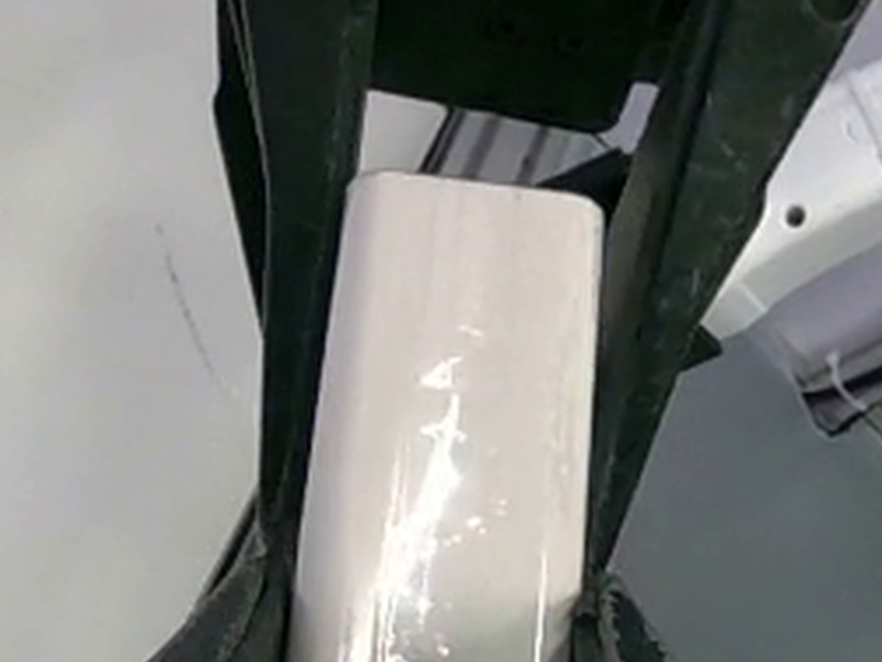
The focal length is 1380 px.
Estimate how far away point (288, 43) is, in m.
0.147
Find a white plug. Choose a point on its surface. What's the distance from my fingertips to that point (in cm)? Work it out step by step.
Where the fingertips would meet: at (447, 596), depth ≈ 14.9 cm
White plug: at (442, 544), depth ≈ 13.8 cm
Ahead = object depth − fingertip depth = 13.8 − 14.9 = -1.1 cm
Right of the fingertips ≈ 0.0 cm
Down from the fingertips ≈ -0.6 cm
Distance = √(ahead² + right² + down²) = √((-1.1)² + 0.0² + (-0.6)²) = 1.3 cm
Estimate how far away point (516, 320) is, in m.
0.146
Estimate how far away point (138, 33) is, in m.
0.578
